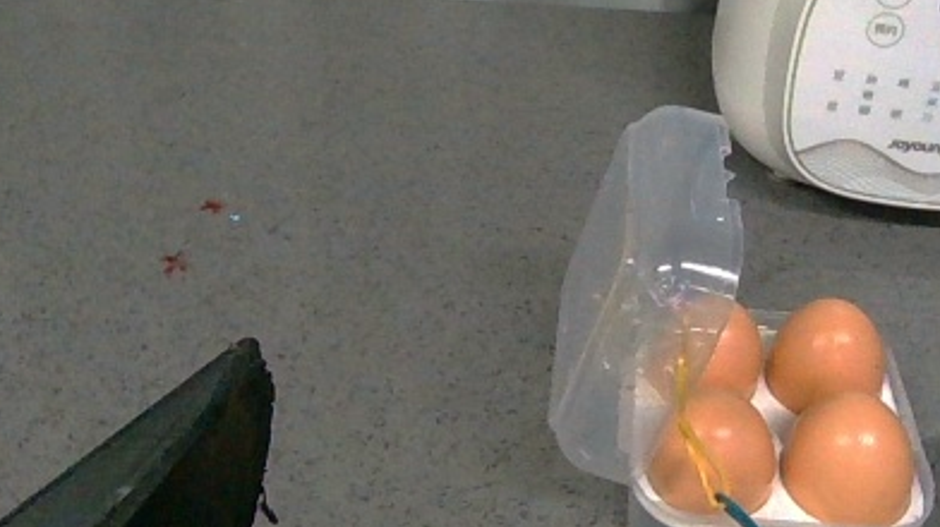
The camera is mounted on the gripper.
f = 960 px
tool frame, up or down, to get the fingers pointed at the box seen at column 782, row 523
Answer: down
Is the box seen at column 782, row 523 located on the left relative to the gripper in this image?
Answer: nope
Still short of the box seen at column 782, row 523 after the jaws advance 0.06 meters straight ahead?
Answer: yep
